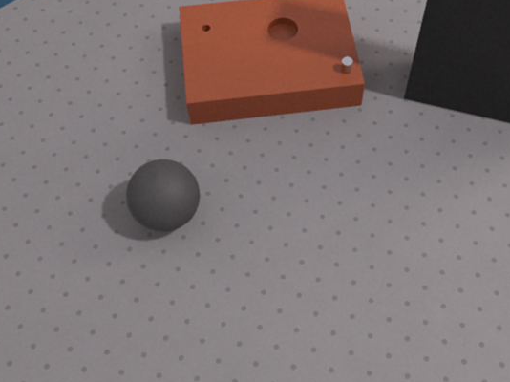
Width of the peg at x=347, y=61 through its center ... 0.006 metres
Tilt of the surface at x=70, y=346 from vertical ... 90°
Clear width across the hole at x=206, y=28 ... 0.006 metres
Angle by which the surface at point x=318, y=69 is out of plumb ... 90°
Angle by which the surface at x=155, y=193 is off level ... 25°
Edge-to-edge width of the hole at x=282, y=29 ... 0.019 metres
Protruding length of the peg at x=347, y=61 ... 0.008 metres
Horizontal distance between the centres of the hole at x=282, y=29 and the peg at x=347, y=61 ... 0.051 metres
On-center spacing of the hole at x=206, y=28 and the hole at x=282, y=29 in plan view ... 0.049 metres
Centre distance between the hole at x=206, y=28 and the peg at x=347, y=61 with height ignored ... 0.094 metres
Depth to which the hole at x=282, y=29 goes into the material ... 0.005 metres
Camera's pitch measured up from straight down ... 29°
